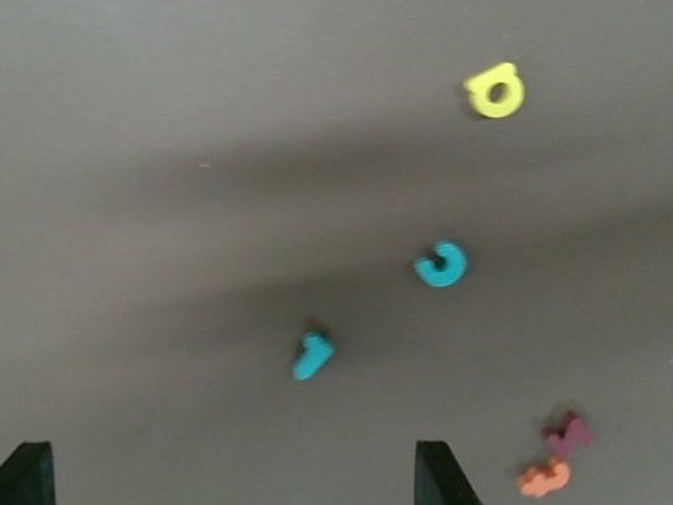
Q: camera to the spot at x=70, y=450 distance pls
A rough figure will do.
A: about 14in
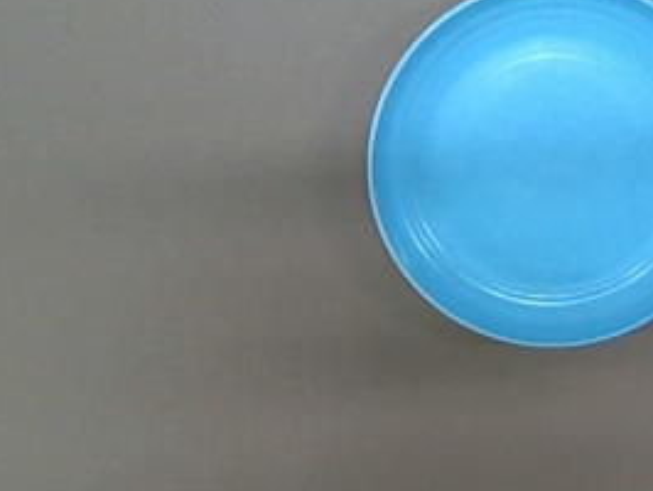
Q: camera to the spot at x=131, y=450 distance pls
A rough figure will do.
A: about 24in
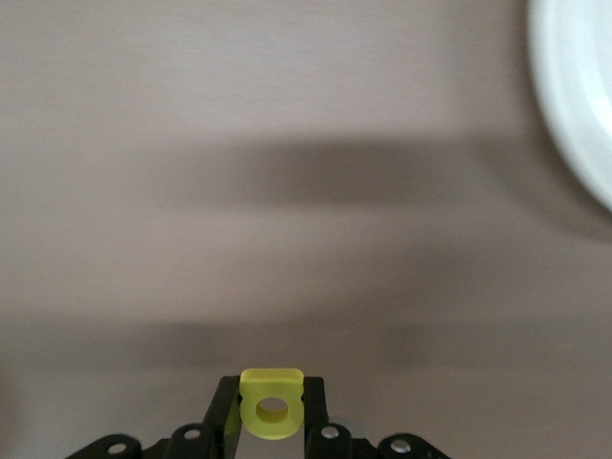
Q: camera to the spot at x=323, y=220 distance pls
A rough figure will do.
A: about 8in
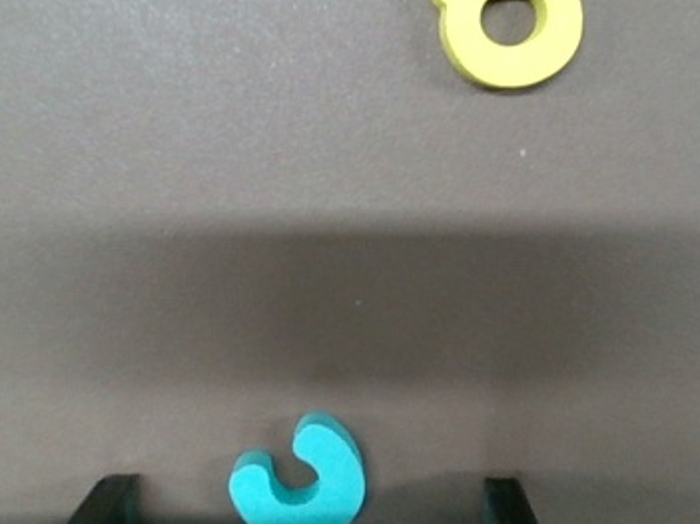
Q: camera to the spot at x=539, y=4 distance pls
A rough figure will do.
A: about 5in
